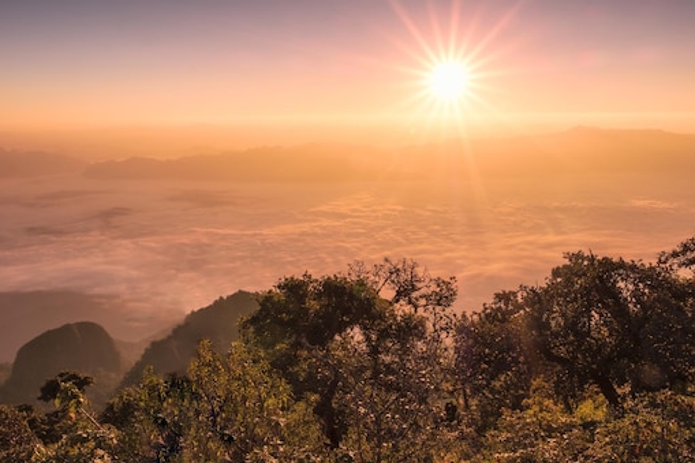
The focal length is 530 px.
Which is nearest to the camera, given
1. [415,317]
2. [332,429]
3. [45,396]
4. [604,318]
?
[332,429]

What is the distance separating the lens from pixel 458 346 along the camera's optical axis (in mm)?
44281

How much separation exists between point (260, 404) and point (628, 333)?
85.7ft

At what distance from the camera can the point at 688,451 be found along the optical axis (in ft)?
41.1

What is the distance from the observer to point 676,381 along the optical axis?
103ft

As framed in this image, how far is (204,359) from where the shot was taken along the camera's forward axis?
785 inches

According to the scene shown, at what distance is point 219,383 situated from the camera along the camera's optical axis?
19.4 metres

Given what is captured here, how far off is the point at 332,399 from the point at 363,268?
19639 mm

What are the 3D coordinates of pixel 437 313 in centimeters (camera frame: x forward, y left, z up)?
(4836, -819, -754)

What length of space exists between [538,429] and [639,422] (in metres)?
7.73

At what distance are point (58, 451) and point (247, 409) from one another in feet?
28.0

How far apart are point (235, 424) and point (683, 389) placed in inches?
1000

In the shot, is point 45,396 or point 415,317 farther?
point 45,396

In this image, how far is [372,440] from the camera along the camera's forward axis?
19.6 m

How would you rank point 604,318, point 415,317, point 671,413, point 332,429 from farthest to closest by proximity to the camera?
point 415,317, point 604,318, point 332,429, point 671,413

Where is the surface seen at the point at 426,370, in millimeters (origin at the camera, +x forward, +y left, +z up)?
(23576, -3526, -6253)

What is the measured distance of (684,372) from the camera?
1284 inches

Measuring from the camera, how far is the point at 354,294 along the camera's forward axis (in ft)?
138

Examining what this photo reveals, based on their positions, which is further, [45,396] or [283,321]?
[45,396]

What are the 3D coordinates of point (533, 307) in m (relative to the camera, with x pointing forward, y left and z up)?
(37.71, -13.08, -5.46)

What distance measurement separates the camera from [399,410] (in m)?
21.7

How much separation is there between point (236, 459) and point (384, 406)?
5.77 m

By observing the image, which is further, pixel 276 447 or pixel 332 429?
pixel 332 429
